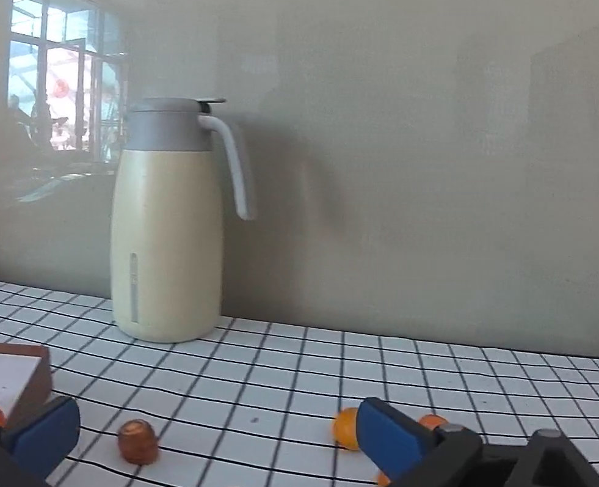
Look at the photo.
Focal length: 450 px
In camera coordinates, the spot at pixel (66, 258) has a depth of 63.6 centimeters.
In this image, the depth of the spot at pixel (43, 38) is roughly 57.3 centimeters.
Measured from the camera, the spot at pixel (14, 136) is 60.9 centimeters away.
